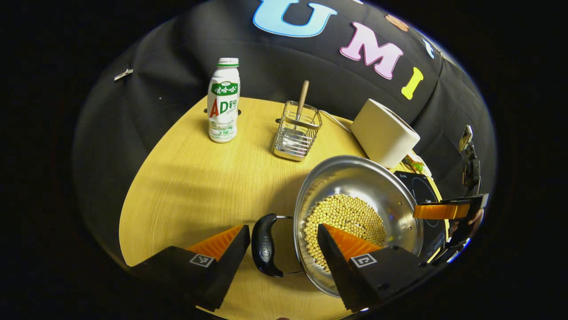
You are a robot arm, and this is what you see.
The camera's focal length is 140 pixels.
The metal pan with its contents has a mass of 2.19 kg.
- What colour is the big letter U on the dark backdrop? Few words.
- Light blue
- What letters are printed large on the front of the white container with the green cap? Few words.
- The letters AD
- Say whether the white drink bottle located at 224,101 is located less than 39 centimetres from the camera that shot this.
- Yes.
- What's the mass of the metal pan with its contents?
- The metal pan with its contents has a mass of 2.19 kg.
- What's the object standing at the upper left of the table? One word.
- Bottle
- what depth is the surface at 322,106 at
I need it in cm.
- About 63.5 centimetres from the camera.
